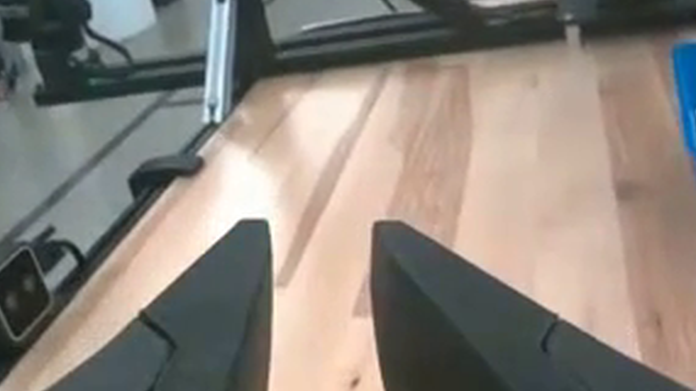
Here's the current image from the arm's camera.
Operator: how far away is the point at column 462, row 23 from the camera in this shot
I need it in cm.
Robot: 76.5 centimeters or so.
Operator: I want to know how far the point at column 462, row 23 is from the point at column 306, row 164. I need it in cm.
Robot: It comes to 25.4 centimeters.
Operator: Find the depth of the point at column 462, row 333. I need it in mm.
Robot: About 76 millimeters from the camera.
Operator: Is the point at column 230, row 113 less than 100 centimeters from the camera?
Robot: Yes.
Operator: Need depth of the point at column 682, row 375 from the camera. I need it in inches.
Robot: 13.9 inches or so.
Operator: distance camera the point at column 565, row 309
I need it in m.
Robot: Roughly 0.403 meters.
